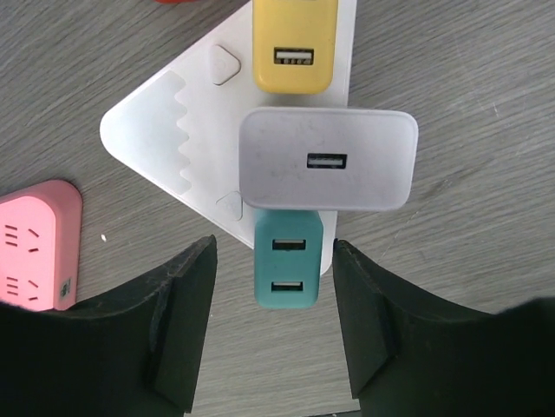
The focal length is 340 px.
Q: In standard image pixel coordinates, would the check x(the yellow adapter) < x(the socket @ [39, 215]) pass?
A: no
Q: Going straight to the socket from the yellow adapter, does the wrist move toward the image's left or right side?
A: left
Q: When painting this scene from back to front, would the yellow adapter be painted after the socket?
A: yes
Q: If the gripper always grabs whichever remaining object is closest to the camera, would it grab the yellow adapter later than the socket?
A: no
